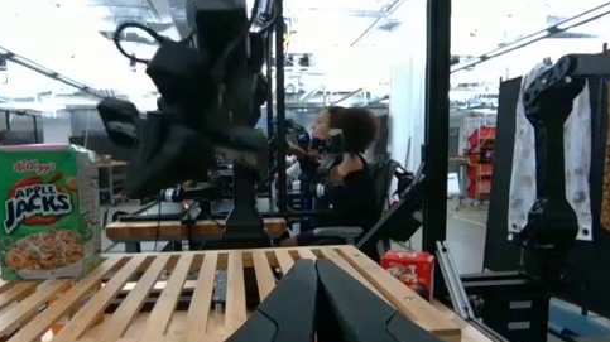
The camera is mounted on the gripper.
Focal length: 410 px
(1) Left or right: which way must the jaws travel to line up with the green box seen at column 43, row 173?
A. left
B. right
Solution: A
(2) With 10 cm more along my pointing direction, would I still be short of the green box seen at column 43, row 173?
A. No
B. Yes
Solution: B
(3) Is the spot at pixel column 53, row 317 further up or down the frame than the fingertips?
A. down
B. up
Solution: A
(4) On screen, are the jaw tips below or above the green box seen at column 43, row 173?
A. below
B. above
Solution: A
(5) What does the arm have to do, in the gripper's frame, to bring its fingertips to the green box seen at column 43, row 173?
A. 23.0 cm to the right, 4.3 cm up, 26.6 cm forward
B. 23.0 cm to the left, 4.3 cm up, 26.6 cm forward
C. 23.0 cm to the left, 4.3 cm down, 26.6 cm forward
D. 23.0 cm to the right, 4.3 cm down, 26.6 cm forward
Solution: C
